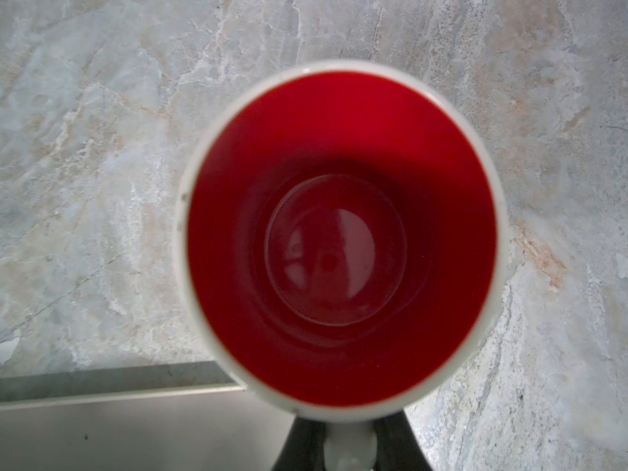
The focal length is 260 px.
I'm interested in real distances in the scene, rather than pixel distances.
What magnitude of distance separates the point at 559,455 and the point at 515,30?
31.2 cm

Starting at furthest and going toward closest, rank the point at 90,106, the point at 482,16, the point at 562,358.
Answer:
the point at 90,106 > the point at 482,16 > the point at 562,358

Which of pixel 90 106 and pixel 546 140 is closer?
pixel 546 140

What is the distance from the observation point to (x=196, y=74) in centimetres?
23.0

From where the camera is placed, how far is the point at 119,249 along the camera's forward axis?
222 millimetres

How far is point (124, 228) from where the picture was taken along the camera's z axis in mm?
223

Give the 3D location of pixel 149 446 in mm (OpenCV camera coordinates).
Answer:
(-113, 138, 203)

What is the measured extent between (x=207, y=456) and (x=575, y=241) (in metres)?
0.311

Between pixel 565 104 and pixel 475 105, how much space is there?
0.243ft

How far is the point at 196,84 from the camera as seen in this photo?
0.229 meters

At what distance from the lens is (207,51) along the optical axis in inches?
9.10

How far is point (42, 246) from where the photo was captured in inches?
8.99

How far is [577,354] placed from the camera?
0.576 feet

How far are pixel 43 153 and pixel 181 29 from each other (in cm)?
14.3

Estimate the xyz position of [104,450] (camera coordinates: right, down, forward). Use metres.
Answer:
(-0.144, 0.140, 0.206)

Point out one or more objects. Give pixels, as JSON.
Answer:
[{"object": "white mug", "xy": [341, 236]}]

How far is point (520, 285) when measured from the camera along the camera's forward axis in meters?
0.184

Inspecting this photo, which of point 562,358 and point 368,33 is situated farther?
point 368,33
